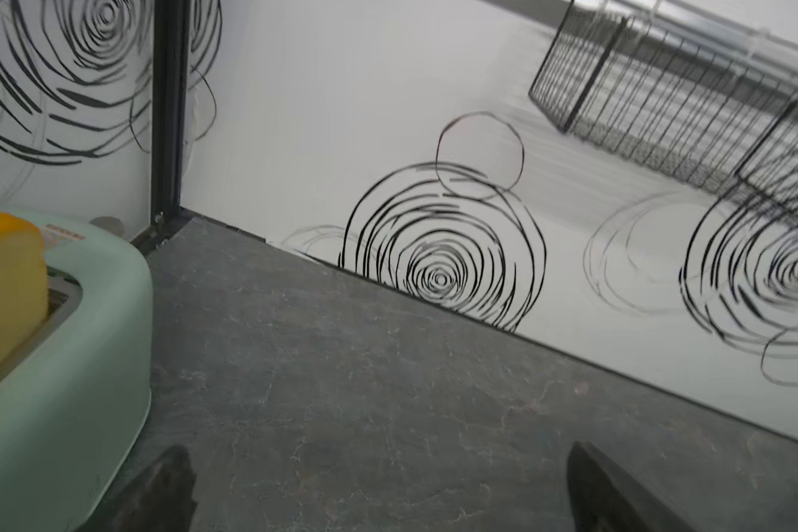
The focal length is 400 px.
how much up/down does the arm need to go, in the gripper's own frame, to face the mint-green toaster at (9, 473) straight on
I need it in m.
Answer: 0.088 m down relative to the gripper axis.
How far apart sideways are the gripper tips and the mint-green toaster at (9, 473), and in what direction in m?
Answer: About 0.170 m left, I think.
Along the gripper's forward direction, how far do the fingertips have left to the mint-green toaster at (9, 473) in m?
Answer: It's 0.055 m.
